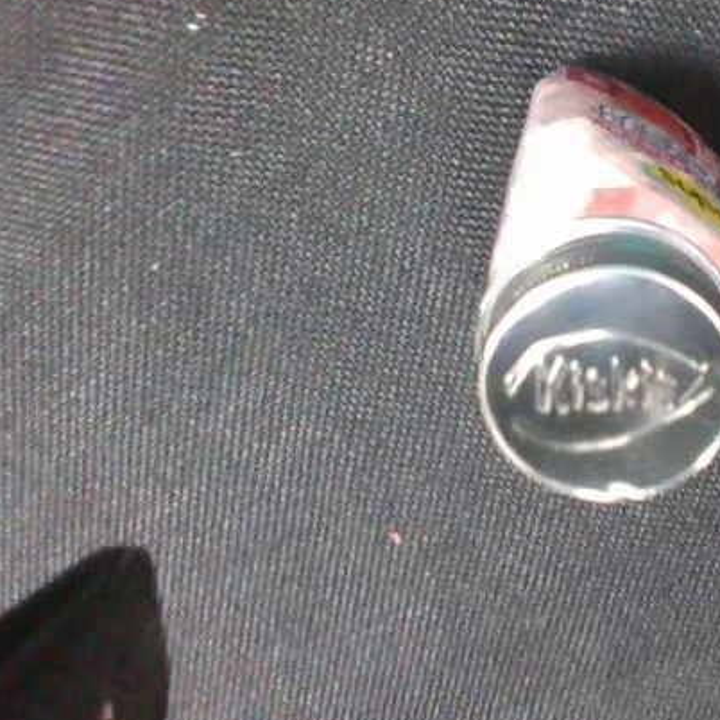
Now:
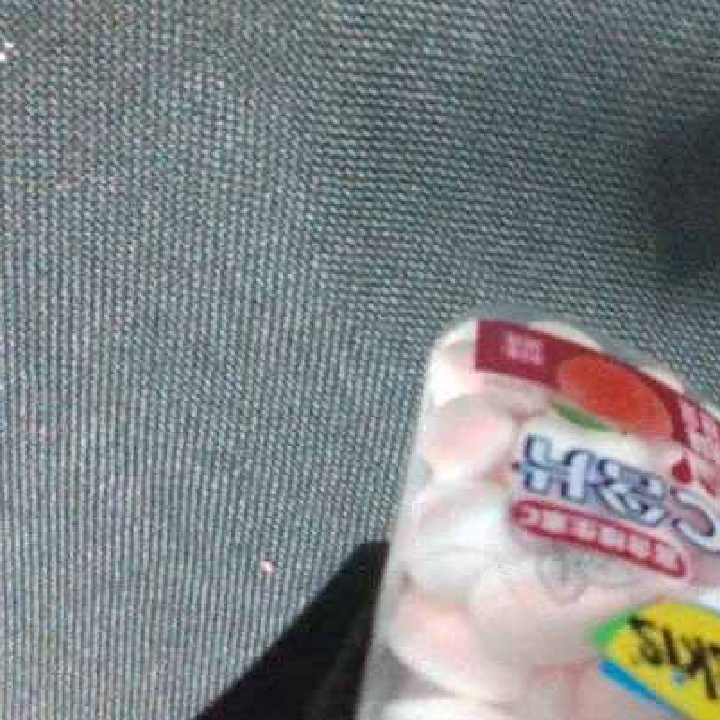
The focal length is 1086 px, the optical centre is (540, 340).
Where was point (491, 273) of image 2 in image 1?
hidden
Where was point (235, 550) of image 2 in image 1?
[366, 521]
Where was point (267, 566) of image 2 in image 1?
[396, 538]
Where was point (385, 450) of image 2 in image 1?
hidden
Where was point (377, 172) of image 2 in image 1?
hidden
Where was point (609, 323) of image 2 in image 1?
out of view
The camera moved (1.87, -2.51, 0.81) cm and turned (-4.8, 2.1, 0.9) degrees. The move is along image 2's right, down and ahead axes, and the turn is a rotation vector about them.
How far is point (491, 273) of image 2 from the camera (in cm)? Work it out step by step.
Same point in image 1: hidden, so can't triangulate
Depth ≈ 20.5 cm
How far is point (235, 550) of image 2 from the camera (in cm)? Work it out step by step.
Same point in image 1: (366, 521)
Lens distortion: small
With the camera's turn undone = (366, 521) rotated by (4.8, -2.1, -0.9) degrees = (329, 432)
Parallax in y = 432 - 550 = -118 px
Pixels from centre = 432 - 340 = 92 px
Depth = (focal length × move down - pixels from centre × move ahead) / parallax = (1086 × (-2.51) - 92 × 0.81) / (-118) = (-2725.86 - 74.52) / (-118) = -2800.38 / (-118) = 23.7 cm
